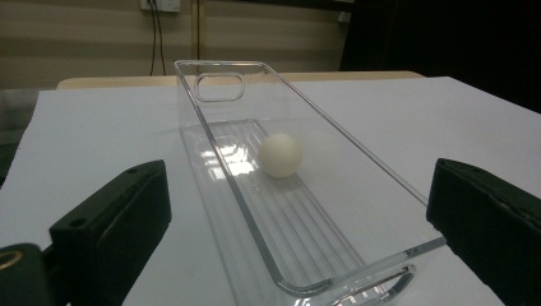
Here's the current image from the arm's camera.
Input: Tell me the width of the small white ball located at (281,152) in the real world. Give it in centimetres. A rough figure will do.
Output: My estimate is 4 cm.
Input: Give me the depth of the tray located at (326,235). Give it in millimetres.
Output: About 218 mm.
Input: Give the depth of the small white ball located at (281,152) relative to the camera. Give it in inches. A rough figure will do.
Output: The camera is 10 in from the small white ball located at (281,152).
